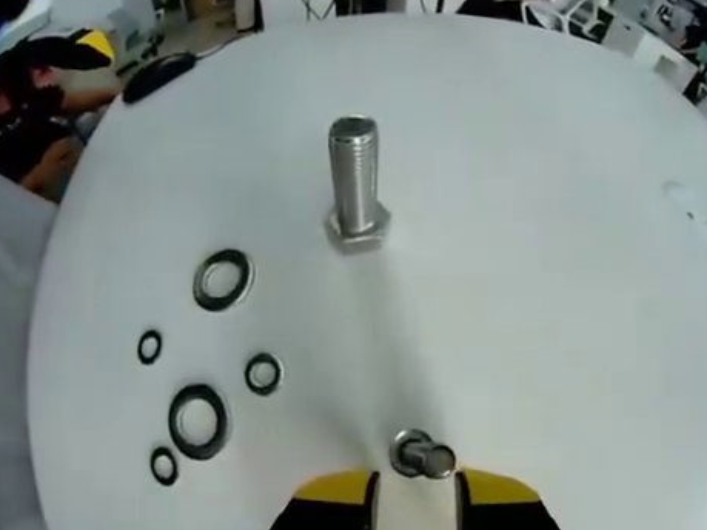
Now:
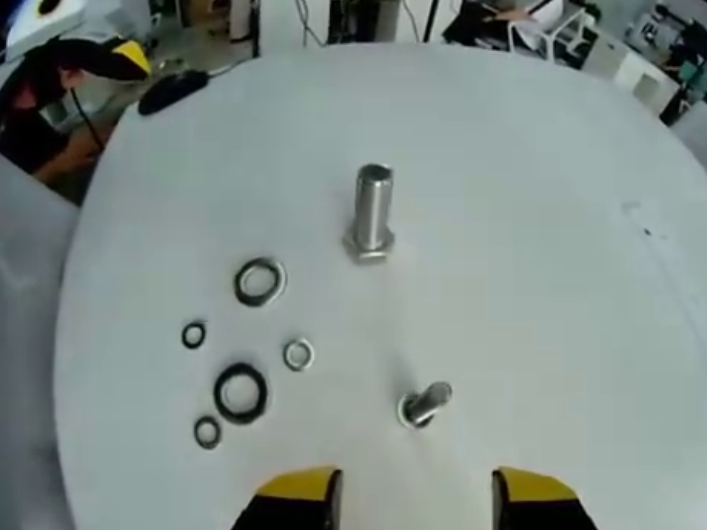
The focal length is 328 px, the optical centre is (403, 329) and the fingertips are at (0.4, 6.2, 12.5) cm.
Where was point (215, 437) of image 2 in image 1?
[172, 472]
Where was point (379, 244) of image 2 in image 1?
[369, 225]
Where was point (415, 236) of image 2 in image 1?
[412, 221]
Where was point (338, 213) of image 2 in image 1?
[321, 194]
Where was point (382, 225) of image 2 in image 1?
[372, 200]
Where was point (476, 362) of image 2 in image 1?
[482, 367]
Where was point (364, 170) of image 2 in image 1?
[337, 125]
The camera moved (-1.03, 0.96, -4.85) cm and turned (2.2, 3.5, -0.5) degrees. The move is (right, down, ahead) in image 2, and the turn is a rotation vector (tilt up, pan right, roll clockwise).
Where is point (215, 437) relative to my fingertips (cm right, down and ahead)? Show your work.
Match in image 1: (172, 472)
Lens distortion: too large to triangulate
Depth by eye ≈ 15.3 cm
Right of the camera ≈ -10.4 cm
Down from the camera ≈ 6.0 cm
From the fingertips = (right, down, depth) − fingertips = (-10.4, 6.0, 15.3) − (0.4, 6.2, 12.5) = (-10.8, -0.2, 2.8) cm
Is that point where the fingertips would close? no
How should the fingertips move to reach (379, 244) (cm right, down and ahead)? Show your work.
Match in image 1: (369, 225)
Lens distortion: small
Corrected for the turn = (369, 225) rotated by (-2.2, -3.5, 0.5) degrees = (350, 238)
Shift in x = 350 − 379 = -29 px
Pixels from centre = 350 − 403 = -53 px
Depth = (focal length × move right − pixels from centre × move ahead) ÷ shift = (328 × (-1.03) − (-53) × (-4.85)) ÷ (-29) = (-337.84 − 257.05) ÷ (-29) = -594.89 ÷ (-29) = 20.5 cm
Right of the camera = (x − centre x) × depth ÷ focal length = (379 − 403) × 20.5 ÷ 328 = -1.5 cm
Down from the camera = (y − centre y) × depth ÷ focal length = (244 − 329) × 20.5 ÷ 328 = -5.3 cm
From the fingertips = (right, down, depth) − fingertips = (-1.5, -5.3, 20.5) − (0.4, 6.2, 12.5) = (-1.9, -11.5, 8.0) cm
Is that point where the fingertips would close? no
